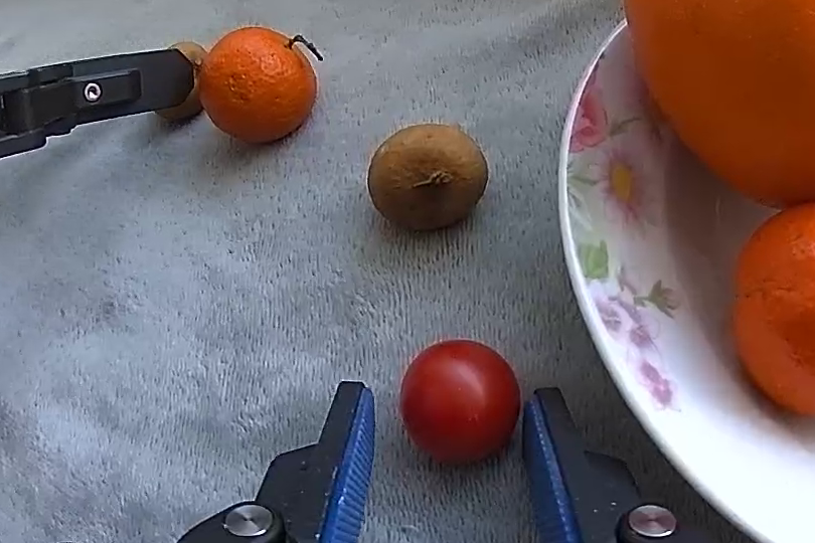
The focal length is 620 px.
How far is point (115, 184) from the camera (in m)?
0.19
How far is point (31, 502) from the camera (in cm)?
13.1
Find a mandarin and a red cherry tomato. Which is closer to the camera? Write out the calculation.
Mandarin: pixel (769, 17), depth ≈ 9.4 cm
Red cherry tomato: pixel (462, 394), depth ≈ 11.6 cm
Comparison: 9.4 < 11.6
Answer: mandarin
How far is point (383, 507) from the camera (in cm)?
12.2
